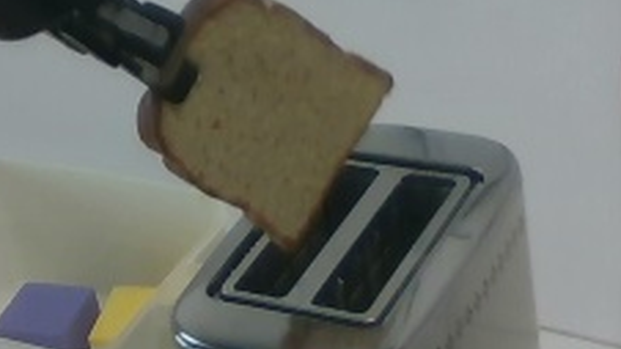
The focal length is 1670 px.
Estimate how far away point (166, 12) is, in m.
0.784
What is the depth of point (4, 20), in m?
0.766
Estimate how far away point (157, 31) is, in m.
0.783
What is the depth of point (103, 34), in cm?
79.6
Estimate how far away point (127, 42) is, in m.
0.831
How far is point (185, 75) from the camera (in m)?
0.874
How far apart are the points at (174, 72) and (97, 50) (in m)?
0.061
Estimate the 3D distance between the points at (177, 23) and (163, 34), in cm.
0.9
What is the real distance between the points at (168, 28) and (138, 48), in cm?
1.7
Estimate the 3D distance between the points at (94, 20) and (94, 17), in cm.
0.1
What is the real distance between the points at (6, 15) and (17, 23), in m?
0.008
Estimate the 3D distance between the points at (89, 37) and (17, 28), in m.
0.050
